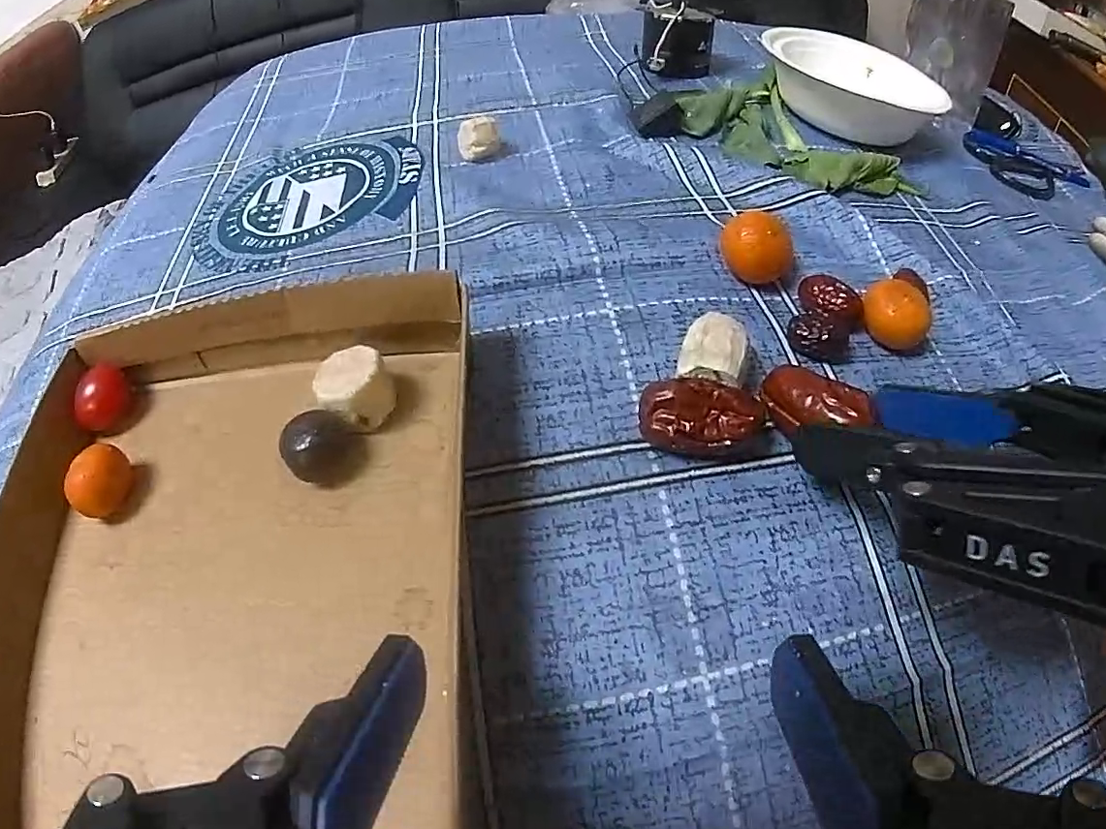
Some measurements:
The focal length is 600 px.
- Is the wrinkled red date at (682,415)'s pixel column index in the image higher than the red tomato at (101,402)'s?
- yes
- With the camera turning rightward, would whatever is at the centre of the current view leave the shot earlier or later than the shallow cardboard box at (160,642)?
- later
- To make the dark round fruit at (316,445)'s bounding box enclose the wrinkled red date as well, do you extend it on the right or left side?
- right
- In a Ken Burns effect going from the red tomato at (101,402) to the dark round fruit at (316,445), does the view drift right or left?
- right
